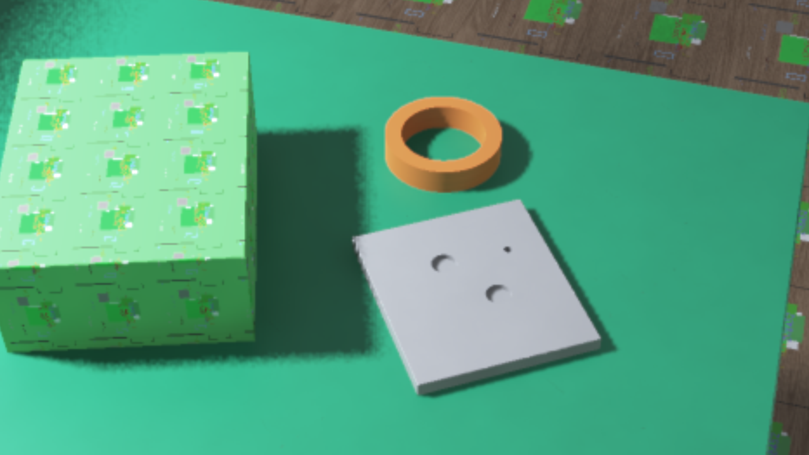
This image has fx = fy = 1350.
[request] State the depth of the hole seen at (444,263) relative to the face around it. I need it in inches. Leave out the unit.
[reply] 0.2
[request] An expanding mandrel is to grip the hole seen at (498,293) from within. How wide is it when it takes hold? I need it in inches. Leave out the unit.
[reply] 0.8
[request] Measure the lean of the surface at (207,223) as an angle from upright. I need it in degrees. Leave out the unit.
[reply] 90
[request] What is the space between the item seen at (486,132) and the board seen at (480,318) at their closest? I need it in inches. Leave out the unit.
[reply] 1.5
